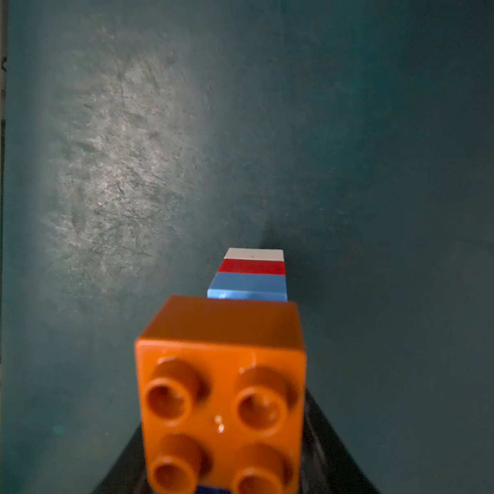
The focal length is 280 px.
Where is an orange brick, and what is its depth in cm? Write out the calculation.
Pixel: (217, 352)
Opposite edges: (140, 394), (304, 394)
Size in pixels = 304 - 140 = 164 px
True size ≈ 3.4 cm
Depth = focal length * true size / size in pixels = 280 * 3.4 / 164 = 5.8 cm
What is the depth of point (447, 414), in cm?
23.6
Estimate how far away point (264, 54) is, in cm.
18.0
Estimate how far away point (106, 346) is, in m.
0.23
